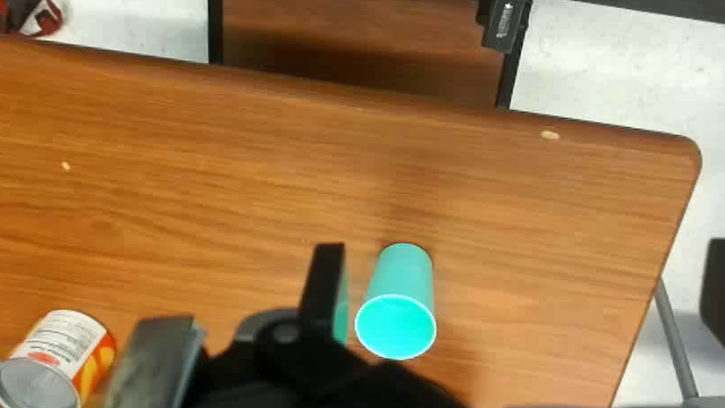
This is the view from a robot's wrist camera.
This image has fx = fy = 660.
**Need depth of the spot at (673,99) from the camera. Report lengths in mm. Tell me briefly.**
The spot at (673,99) lies at roughly 1106 millimeters from the camera.

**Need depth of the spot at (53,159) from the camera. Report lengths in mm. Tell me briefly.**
The spot at (53,159) lies at roughly 460 millimeters from the camera.

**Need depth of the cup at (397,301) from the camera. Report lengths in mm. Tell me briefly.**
The cup at (397,301) lies at roughly 405 millimeters from the camera.

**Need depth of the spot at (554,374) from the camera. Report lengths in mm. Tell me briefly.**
The spot at (554,374) lies at roughly 477 millimeters from the camera.

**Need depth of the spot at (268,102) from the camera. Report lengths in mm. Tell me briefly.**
The spot at (268,102) lies at roughly 415 millimeters from the camera.

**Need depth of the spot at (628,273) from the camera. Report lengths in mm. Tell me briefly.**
The spot at (628,273) lies at roughly 428 millimeters from the camera.

